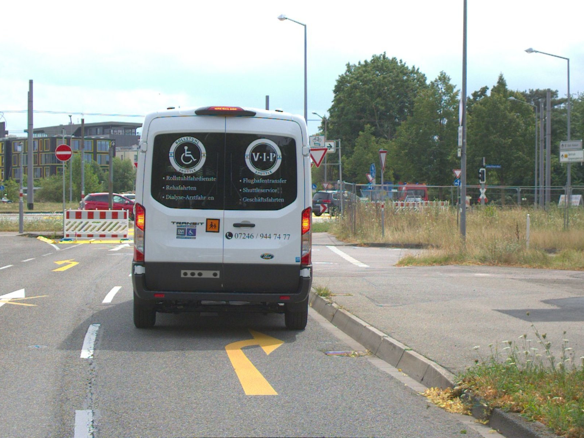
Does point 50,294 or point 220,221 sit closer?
point 220,221

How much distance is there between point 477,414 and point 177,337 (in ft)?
17.4

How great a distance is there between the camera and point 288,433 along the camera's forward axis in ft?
27.3

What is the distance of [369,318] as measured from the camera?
14.4 metres

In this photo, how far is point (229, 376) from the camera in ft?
35.4

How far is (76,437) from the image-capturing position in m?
8.04

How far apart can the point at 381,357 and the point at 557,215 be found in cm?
3550

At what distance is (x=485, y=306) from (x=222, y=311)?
12.2ft

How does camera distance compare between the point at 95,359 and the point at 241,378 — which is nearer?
the point at 241,378

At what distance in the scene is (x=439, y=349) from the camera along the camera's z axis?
11.7 meters

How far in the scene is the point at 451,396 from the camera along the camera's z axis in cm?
958

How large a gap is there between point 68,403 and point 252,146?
4541 mm

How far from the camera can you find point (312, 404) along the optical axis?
31.0 feet

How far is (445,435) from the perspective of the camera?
829 cm

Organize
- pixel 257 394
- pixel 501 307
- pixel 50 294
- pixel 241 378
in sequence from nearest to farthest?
pixel 257 394, pixel 241 378, pixel 501 307, pixel 50 294

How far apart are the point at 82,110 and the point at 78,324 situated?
30.4m

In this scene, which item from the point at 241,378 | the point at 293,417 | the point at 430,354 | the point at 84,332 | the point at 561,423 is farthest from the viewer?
the point at 84,332

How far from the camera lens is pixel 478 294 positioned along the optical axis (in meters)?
17.6

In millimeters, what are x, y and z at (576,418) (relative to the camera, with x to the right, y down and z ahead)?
(1784, 1241, 7872)

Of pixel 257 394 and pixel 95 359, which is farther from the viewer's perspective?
pixel 95 359

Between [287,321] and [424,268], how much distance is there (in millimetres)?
11281

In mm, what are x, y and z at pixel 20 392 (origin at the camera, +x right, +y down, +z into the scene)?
(-2116, 1341, 9719)

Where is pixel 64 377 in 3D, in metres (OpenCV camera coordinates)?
(-1.92, 1.33, 10.54)
